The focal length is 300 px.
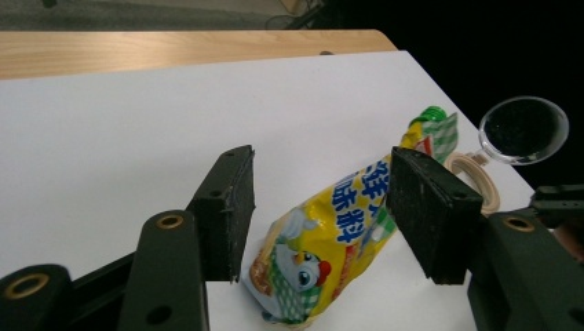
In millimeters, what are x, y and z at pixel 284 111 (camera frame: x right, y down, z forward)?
(-9, -74, 408)

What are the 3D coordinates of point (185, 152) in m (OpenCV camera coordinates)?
(-0.110, -0.013, 0.312)

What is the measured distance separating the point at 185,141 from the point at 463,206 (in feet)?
0.969

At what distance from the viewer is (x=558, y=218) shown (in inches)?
12.12

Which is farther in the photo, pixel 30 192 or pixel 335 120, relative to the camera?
pixel 335 120

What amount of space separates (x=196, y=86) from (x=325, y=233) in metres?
0.260

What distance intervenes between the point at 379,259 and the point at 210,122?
0.823ft

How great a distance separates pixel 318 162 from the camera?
0.381 meters

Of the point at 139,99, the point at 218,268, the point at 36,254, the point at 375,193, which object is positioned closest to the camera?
the point at 218,268

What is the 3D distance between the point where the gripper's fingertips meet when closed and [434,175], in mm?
42

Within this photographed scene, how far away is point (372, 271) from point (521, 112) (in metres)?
0.240

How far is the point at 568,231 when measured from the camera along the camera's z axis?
1.052ft

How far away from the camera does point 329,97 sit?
0.466m

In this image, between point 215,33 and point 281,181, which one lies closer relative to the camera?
point 281,181

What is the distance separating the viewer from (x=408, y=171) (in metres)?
0.091

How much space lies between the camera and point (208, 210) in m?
0.074

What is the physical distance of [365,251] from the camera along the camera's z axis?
207 mm

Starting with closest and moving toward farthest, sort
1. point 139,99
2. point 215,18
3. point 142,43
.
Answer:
point 139,99 → point 142,43 → point 215,18

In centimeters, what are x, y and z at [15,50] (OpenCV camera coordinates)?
(-29.1, -12.1, 31.4)

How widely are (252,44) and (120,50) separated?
0.660 feet

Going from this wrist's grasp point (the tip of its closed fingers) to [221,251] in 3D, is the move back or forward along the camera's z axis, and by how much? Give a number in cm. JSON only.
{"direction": "back", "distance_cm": 3.6}

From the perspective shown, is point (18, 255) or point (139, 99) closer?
point (18, 255)

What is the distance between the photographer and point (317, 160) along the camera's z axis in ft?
1.255

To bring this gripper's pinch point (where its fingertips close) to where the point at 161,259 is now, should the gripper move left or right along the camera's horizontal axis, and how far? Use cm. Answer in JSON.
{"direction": "left", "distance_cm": 3.6}

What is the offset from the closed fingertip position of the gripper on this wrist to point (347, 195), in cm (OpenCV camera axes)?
(2.8, 1.4, 9.3)

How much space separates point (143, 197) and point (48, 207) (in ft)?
0.226

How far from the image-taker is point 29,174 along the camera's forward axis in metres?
0.243
